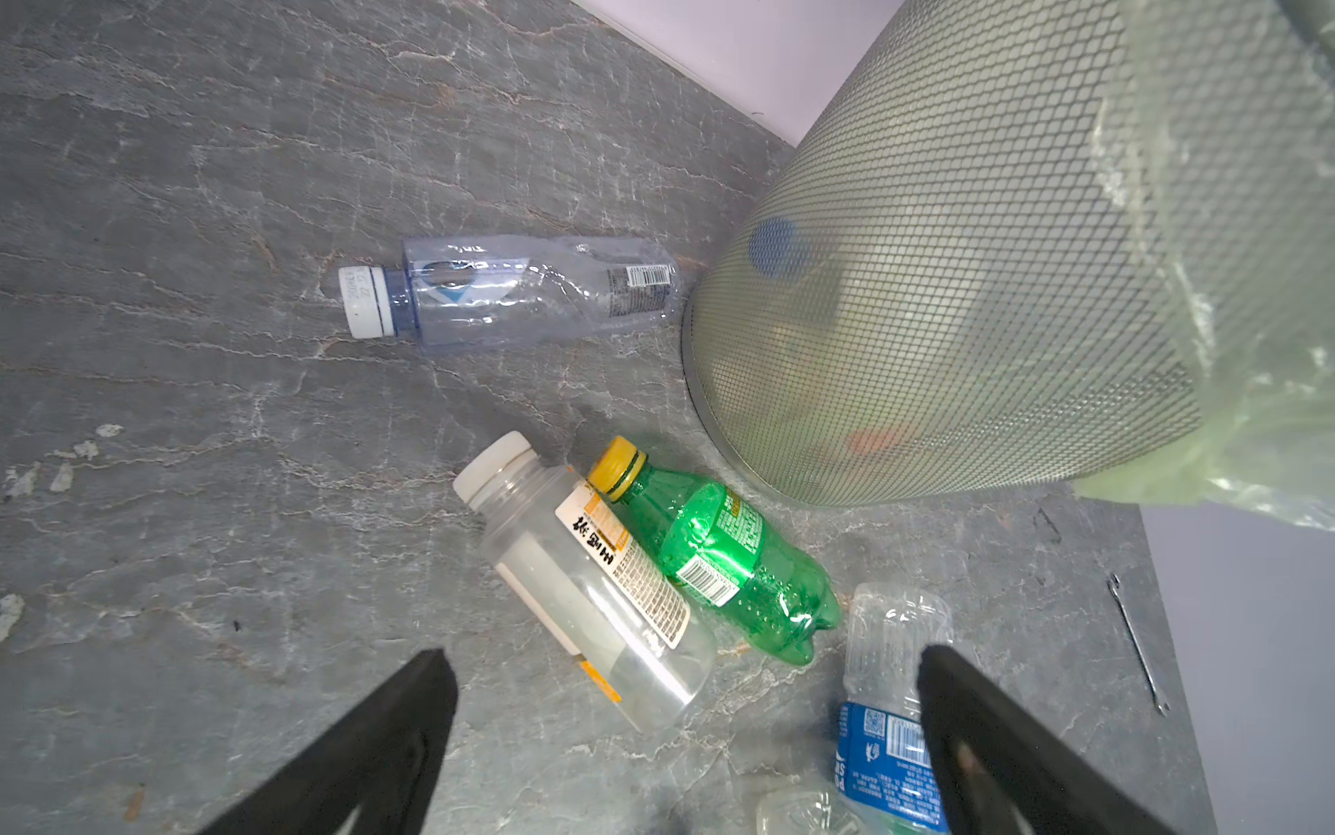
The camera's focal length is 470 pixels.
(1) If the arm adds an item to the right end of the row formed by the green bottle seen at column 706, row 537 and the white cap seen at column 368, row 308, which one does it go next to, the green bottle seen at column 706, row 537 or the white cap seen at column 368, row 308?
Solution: the green bottle
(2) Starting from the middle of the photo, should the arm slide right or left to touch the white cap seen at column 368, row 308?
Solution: left
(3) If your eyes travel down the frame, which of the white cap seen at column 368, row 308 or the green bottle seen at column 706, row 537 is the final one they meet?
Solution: the green bottle
